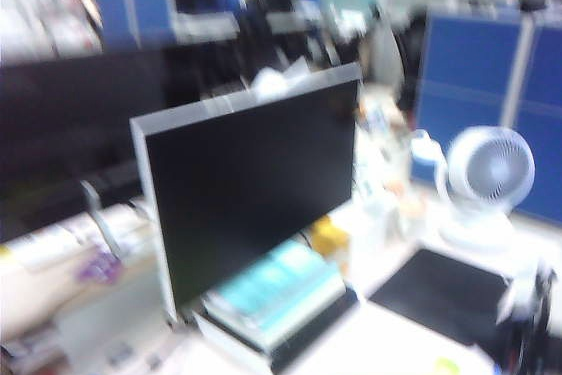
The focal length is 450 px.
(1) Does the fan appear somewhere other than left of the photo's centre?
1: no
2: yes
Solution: 2
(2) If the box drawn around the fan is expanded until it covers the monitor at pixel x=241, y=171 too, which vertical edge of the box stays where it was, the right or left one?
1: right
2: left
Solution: 1
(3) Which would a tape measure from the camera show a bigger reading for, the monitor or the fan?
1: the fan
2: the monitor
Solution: 1
